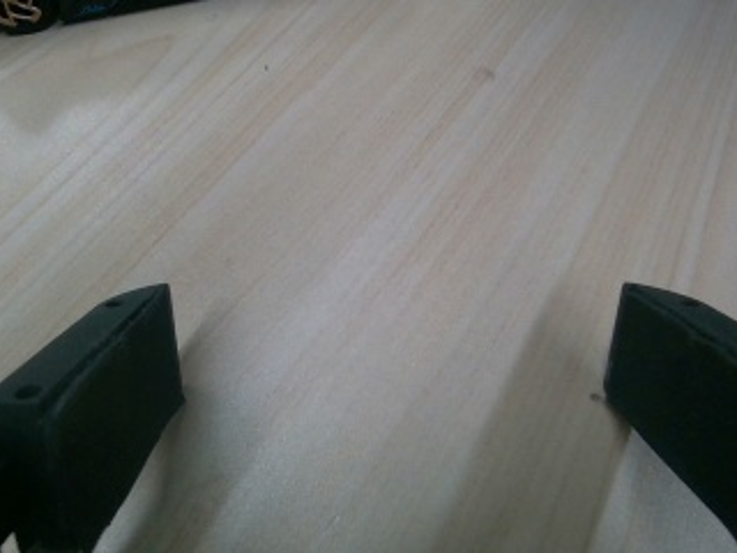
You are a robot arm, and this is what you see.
Is the surface at (104, 452) farther from the camera than the surface at (169, 51)?
Answer: no
need distance the surface at (365, 220) to the surface at (169, 51)
No need to be exact. Say it as you would aloud.
Answer: eight centimetres
Work out how far the surface at (323, 240) is from the camera's viewpoint. No need to be exact. Say it as you would aloud.
Answer: twelve centimetres
Distance from camera to the surface at (484, 512): does it exceed 4.2 centimetres?
Answer: yes
Please tell me the depth of the surface at (19, 79) as seen from the camera. No need to be exact. Say it as you would aloud.
Answer: fourteen centimetres
Tell me how far into the scene the surface at (365, 220) sits, measured from the camera. No need to be exact. Say it as you would aloud.
Answer: twelve centimetres
Quick sanity check: the surface at (192, 473) more than 3.9 centimetres out from the camera?
Answer: yes
